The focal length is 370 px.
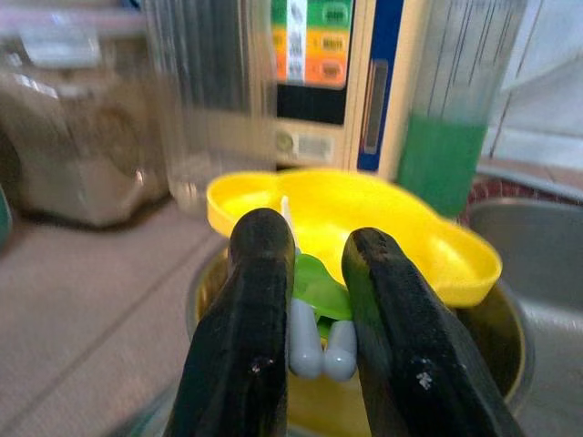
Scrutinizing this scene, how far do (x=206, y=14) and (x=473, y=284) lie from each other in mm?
220

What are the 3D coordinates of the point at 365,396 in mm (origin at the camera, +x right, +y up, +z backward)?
(14, -37, -74)

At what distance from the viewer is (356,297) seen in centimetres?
8.3

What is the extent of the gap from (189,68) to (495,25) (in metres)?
0.202

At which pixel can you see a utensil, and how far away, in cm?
(315, 340), 7.5 cm

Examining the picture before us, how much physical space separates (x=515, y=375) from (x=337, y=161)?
0.213 m

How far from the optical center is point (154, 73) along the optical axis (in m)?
0.248

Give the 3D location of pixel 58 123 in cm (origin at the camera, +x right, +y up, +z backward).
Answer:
(-14.8, 5.8, -22.6)

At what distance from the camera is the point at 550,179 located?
39.7cm

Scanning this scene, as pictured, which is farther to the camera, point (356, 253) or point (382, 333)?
point (356, 253)

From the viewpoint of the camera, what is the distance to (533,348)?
0.159m

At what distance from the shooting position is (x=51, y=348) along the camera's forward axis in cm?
18.4

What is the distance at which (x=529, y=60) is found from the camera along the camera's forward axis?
1.283 ft

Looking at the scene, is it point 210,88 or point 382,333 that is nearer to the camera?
point 382,333

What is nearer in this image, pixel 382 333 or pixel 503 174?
pixel 382 333

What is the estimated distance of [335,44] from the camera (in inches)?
10.80

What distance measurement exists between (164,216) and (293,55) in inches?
6.51

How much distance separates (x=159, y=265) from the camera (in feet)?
0.798
